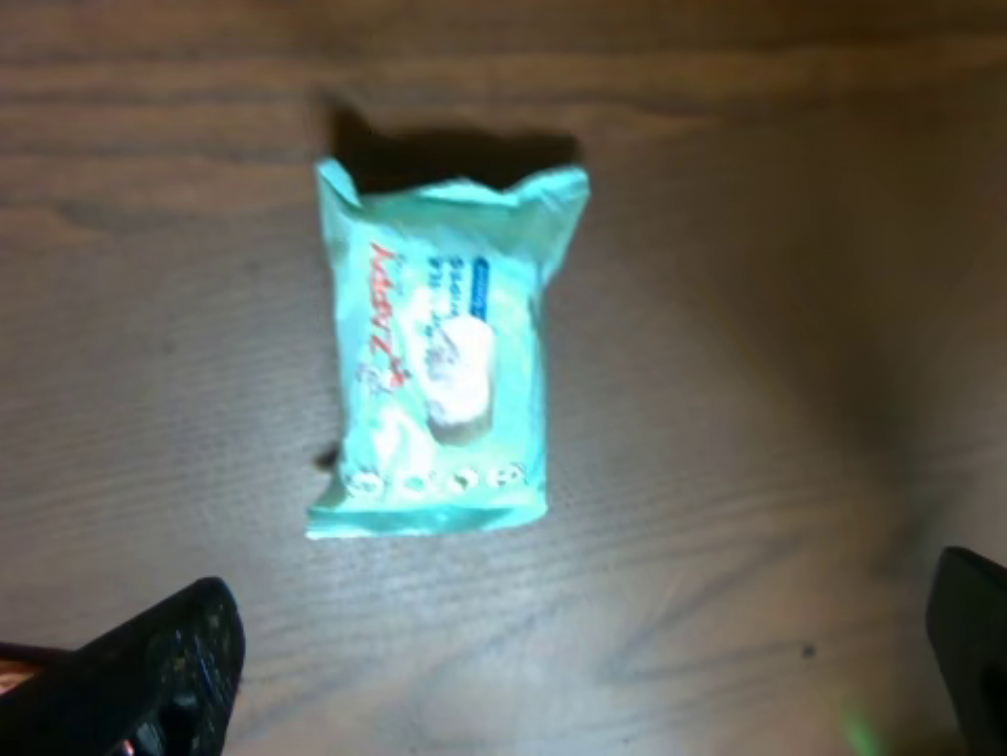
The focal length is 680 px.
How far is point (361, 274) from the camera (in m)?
0.190
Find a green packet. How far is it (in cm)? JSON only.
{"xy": [447, 250], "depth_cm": 19.2}
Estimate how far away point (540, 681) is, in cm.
30.1
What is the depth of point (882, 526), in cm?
31.6
